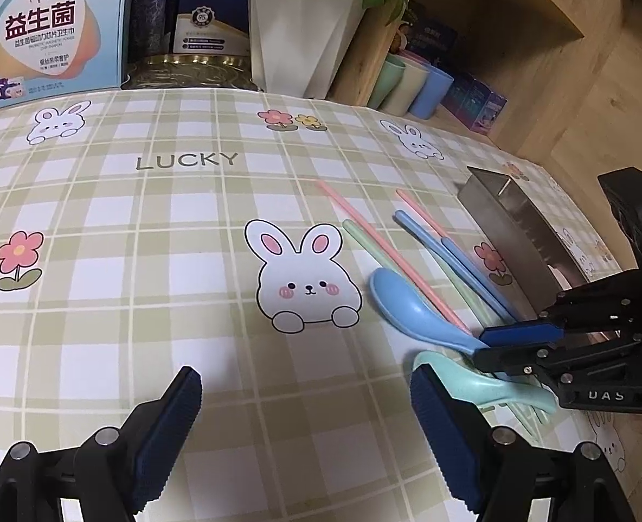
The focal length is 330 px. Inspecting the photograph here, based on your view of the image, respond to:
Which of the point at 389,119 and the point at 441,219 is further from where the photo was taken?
the point at 389,119

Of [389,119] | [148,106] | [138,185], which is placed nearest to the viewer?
[138,185]

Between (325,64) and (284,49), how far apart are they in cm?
6.3

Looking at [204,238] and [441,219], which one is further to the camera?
[441,219]

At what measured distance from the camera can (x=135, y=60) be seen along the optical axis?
449mm

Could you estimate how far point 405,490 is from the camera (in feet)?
0.478

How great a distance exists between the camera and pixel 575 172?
0.596 meters

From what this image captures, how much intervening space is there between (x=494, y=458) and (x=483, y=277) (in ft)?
0.796

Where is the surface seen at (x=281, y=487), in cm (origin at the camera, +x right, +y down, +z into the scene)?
(-1.8, 10.8, 13.3)

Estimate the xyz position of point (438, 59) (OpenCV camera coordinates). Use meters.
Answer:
(0.304, -0.514, 0.703)

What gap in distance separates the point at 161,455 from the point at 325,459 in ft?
0.347

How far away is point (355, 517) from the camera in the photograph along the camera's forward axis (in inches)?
5.13

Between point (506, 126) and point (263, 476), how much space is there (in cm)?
80.4

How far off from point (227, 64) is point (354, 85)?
0.822ft

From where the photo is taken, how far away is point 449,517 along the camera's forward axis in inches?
5.44

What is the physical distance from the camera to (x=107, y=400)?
13.1 cm

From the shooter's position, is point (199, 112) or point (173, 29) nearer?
point (199, 112)

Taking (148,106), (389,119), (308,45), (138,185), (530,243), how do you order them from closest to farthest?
(138,185), (530,243), (148,106), (308,45), (389,119)

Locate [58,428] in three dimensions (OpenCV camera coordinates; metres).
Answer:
(-0.129, 0.081, 0.111)

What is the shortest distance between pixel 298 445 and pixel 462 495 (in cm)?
10.5

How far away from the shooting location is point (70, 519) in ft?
0.277

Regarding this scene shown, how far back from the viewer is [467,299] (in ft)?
0.845

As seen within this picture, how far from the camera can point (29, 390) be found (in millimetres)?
115
